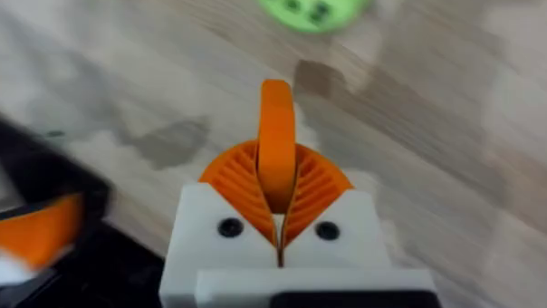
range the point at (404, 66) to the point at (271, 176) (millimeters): 151
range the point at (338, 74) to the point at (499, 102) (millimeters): 121
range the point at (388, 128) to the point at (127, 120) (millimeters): 256
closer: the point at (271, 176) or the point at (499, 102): point at (271, 176)
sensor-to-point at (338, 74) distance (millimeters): 268
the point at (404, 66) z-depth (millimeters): 253
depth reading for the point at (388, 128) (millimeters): 276
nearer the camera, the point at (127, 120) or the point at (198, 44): point at (198, 44)
